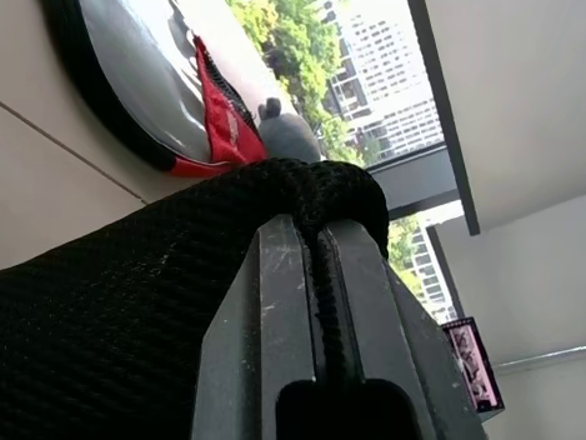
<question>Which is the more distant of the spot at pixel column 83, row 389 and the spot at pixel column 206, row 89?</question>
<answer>The spot at pixel column 206, row 89</answer>
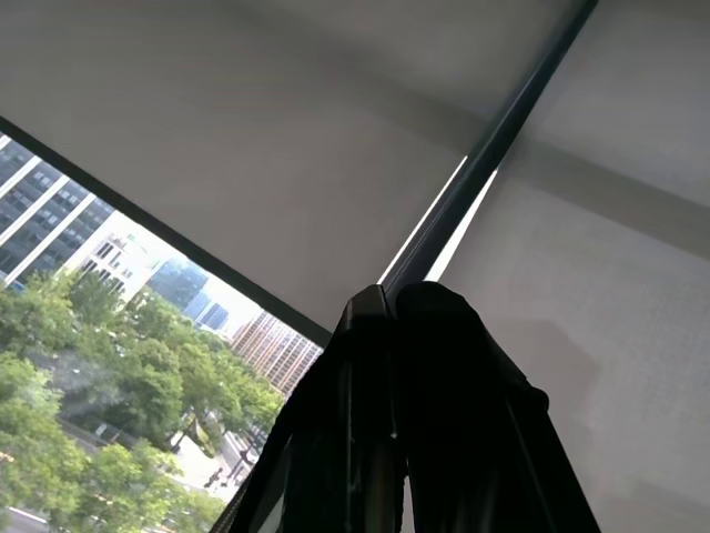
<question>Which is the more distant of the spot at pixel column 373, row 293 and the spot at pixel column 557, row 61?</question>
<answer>The spot at pixel column 557, row 61</answer>
